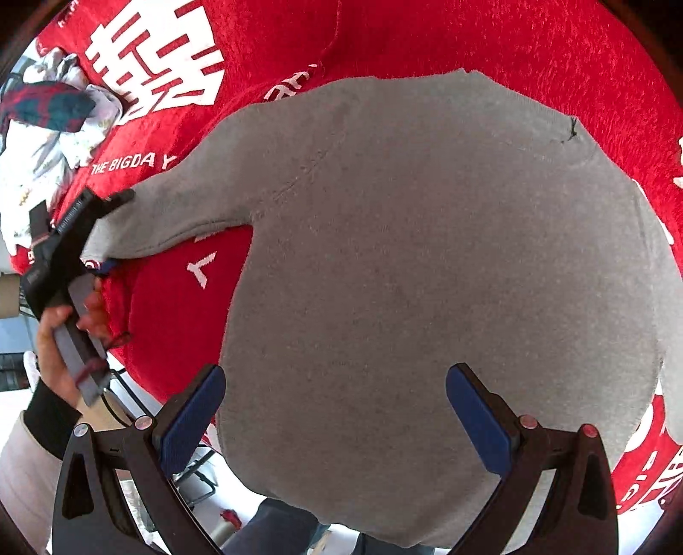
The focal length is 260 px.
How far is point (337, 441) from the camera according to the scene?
168 millimetres

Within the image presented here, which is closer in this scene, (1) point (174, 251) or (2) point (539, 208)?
(2) point (539, 208)

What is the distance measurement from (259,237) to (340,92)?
0.170 metres

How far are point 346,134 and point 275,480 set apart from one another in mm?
311

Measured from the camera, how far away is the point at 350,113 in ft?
0.659

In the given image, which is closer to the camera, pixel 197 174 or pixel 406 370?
pixel 406 370

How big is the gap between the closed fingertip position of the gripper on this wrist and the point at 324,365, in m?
0.049

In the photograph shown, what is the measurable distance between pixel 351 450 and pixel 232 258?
0.180 meters

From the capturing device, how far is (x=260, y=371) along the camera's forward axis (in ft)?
0.617

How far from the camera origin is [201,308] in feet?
0.714

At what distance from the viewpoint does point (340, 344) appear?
0.174 metres

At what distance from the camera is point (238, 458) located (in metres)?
0.199

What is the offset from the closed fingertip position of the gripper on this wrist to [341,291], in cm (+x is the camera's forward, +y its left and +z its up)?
(4.9, -0.3, 3.6)

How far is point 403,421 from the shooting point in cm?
15.8

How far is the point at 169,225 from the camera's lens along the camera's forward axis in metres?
0.234

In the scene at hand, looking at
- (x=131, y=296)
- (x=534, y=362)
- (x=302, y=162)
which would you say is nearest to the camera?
(x=534, y=362)

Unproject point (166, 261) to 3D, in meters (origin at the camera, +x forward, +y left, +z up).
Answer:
(0.242, 0.183, 0.033)

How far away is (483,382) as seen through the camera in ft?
0.484

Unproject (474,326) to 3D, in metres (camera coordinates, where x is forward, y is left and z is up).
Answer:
(0.155, -0.092, -0.023)

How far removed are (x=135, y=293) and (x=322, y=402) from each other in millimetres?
280

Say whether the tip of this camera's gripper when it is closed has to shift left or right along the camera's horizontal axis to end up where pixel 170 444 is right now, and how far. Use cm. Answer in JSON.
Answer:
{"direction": "left", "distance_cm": 5.2}

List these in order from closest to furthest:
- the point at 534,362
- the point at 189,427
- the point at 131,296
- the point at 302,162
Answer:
the point at 189,427
the point at 534,362
the point at 302,162
the point at 131,296

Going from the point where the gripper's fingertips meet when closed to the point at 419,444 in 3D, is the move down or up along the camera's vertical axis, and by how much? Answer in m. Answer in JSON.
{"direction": "down", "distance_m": 0.068}

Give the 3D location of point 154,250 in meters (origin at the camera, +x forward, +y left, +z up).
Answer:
(0.242, 0.201, 0.046)

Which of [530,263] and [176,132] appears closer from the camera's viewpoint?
[530,263]

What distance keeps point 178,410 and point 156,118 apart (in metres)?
0.509

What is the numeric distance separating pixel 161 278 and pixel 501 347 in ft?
1.045
